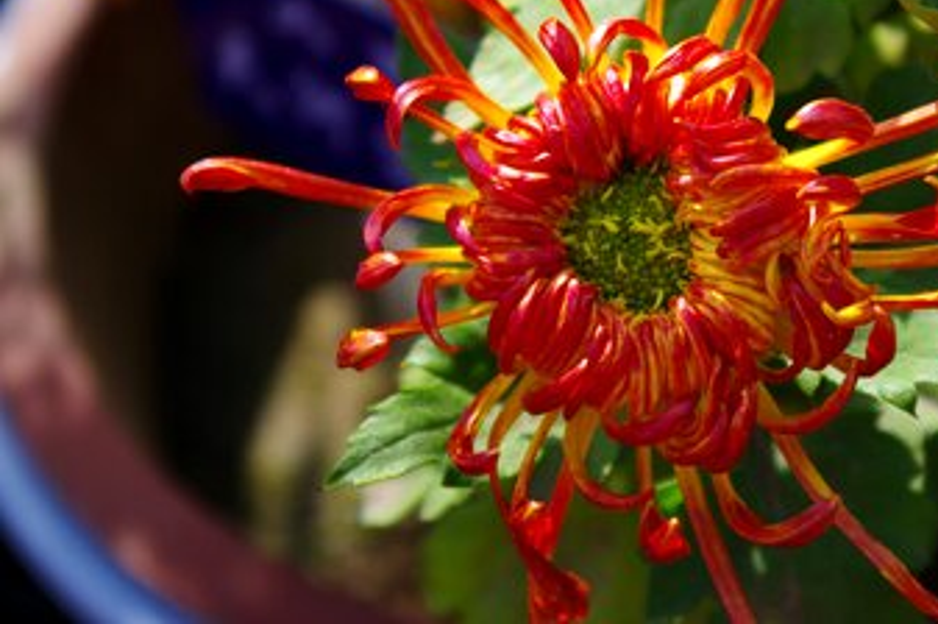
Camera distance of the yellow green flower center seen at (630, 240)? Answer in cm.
roughly 28.8 cm
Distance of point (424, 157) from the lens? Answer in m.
roughly 0.321 m
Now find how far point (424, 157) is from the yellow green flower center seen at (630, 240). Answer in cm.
roughly 4.1 cm
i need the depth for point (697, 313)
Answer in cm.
roughly 27.7 cm
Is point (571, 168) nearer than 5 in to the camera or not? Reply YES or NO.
NO
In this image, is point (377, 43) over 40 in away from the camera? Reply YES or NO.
NO
